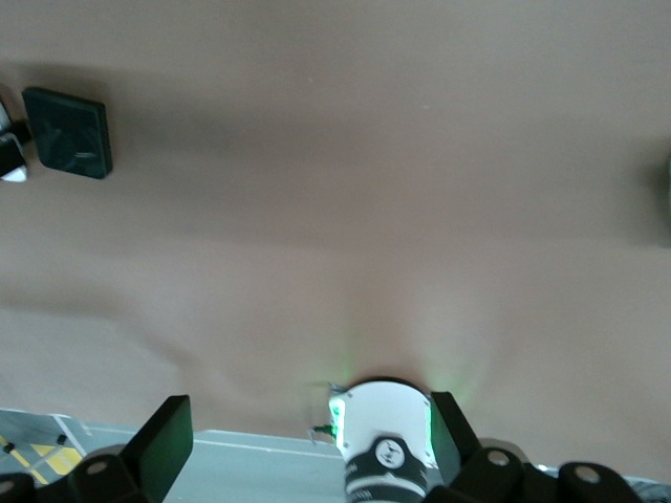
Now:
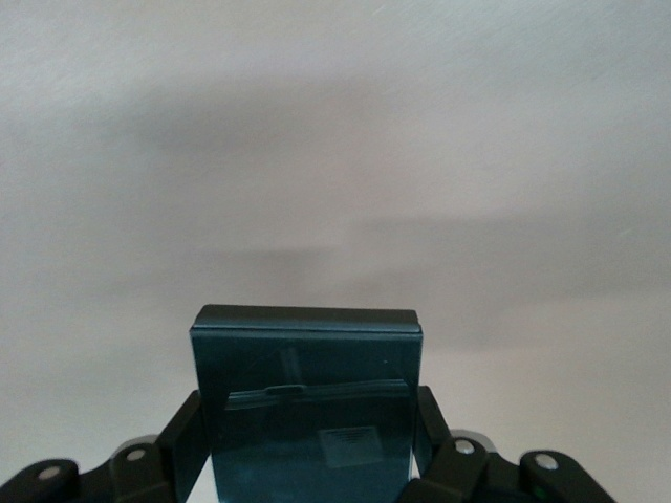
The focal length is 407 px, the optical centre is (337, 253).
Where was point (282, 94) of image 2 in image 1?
out of view
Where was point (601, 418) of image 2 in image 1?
[315, 206]
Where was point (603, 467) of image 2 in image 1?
[320, 242]
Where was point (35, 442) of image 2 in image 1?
out of view
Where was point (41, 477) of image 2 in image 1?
on the gripper
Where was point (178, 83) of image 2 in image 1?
out of view
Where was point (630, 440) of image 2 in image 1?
[333, 225]
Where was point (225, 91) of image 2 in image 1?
out of view
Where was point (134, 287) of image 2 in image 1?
[28, 55]
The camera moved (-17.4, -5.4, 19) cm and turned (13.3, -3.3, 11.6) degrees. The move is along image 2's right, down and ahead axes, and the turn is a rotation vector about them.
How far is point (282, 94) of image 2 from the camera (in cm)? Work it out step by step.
In image 1: out of view, so can't triangulate
Estimated depth ≈ 18.8 cm
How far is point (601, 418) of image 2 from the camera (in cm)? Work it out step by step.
In image 1: (315, 206)
Lens distortion: small
Corrected for the turn = (315, 206) rotated by (-13.3, 3.3, -11.6) degrees = (339, 303)
Parallax in x = 339 - 601 = -262 px
Pixels from centre = 339 - 337 = 2 px
Depth = (focal length · move right - pixels from centre · move ahead) / parallax = (407 · (-17.4) - 2 · 19) / (-262) = (-7081.8 - 38) / (-262) = -7119.8 / (-262) = 27.2 cm
